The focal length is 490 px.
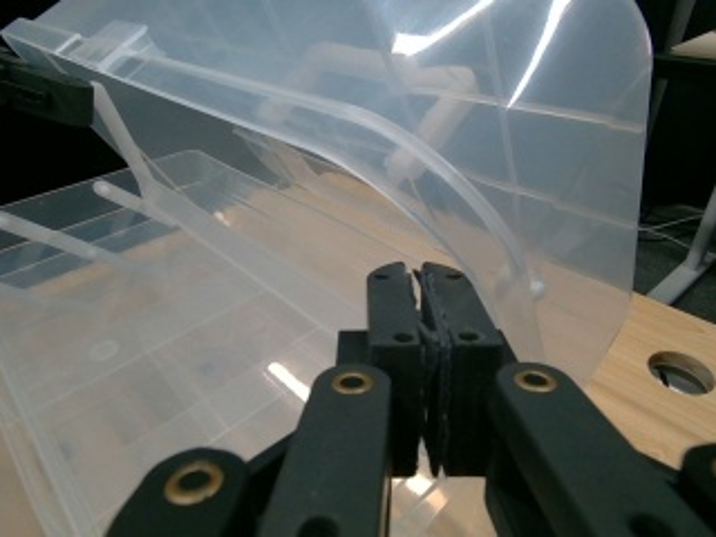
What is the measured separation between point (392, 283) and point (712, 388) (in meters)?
0.405

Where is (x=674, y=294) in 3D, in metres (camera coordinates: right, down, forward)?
(0.964, 0.078, 1.444)

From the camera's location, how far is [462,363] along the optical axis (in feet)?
0.252

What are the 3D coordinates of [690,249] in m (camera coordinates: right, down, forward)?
(1.173, -0.067, 1.670)

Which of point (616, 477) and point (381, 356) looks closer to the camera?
point (616, 477)

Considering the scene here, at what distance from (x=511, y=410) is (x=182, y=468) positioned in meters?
0.041

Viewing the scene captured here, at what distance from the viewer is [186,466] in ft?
0.185

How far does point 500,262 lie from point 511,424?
45 millimetres

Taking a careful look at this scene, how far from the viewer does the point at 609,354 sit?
41.6cm

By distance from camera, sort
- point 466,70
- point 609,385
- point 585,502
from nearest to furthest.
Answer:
point 585,502 < point 466,70 < point 609,385

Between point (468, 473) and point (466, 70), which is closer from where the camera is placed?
point (468, 473)

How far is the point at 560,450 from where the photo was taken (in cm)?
5.5

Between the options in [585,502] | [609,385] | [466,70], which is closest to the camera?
[585,502]

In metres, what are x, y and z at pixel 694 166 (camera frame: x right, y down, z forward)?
(1.251, -0.379, 1.756)

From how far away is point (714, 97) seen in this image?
1.617m

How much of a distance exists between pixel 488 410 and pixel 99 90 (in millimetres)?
304

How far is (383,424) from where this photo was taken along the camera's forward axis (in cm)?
6.2

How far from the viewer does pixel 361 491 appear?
0.167 feet

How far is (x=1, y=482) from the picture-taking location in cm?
25.0

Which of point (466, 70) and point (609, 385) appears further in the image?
point (609, 385)

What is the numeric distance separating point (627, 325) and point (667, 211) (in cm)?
172.5

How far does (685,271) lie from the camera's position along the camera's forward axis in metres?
1.526

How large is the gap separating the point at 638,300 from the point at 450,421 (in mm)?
472
